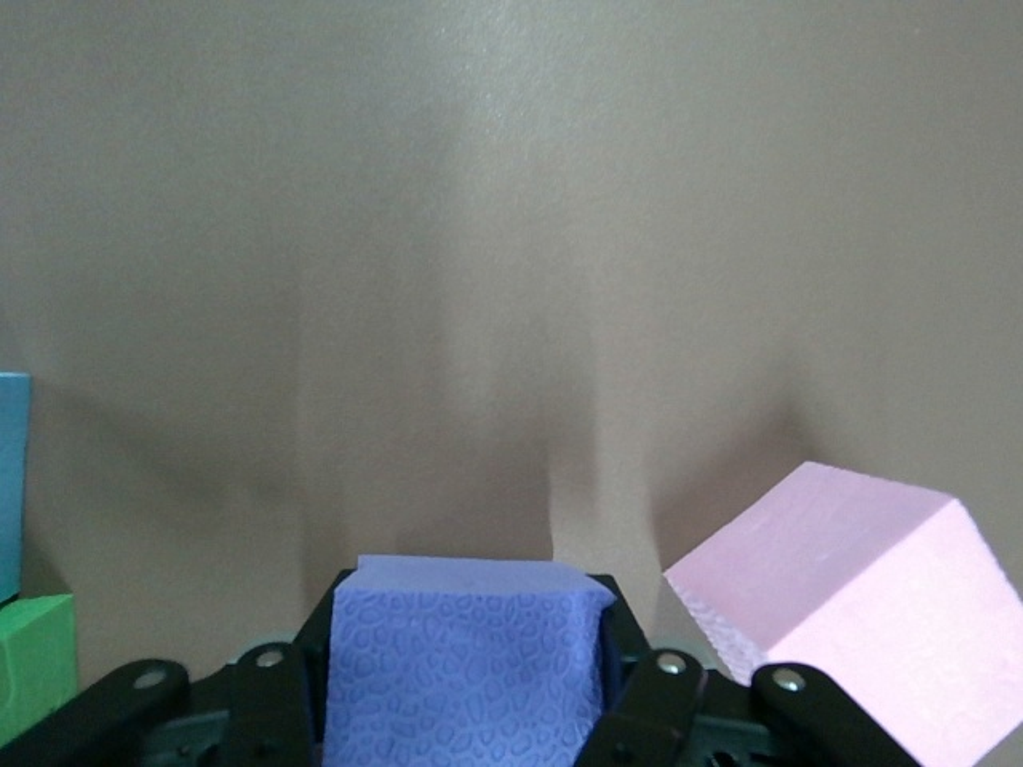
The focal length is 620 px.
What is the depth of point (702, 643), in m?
0.20
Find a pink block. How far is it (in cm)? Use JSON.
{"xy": [855, 593], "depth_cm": 14.6}
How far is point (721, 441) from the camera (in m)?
0.20
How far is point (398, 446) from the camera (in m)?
0.18
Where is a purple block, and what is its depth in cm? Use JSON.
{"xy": [465, 655], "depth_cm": 12.4}
